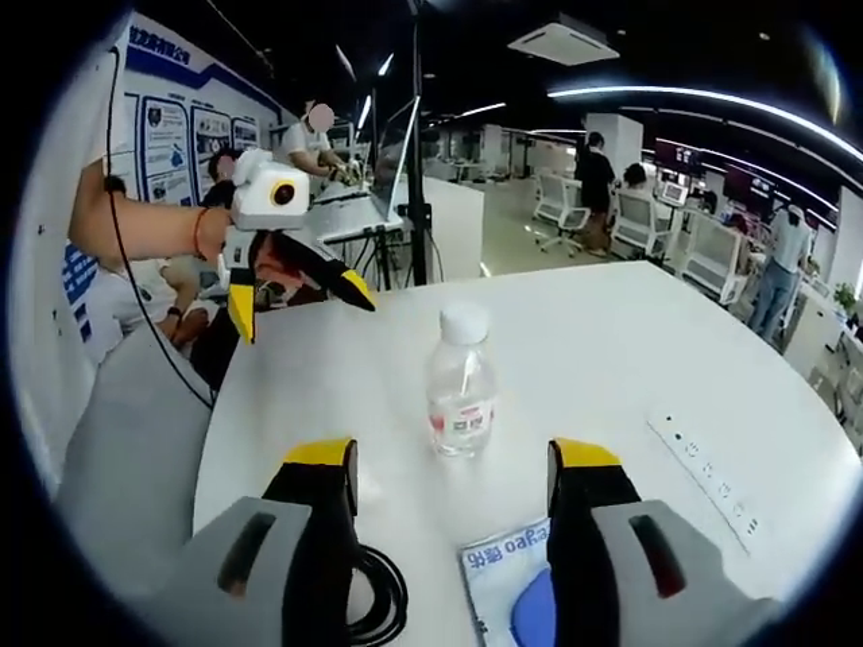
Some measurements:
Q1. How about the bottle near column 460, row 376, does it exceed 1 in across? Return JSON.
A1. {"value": true}

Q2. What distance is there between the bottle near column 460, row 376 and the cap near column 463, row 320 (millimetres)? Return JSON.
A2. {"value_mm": 42}

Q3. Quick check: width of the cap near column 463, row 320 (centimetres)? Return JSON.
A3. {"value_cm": 3.2}

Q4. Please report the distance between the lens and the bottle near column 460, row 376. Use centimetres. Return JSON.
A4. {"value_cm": 19.6}

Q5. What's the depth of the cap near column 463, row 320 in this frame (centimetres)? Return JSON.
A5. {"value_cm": 18.3}

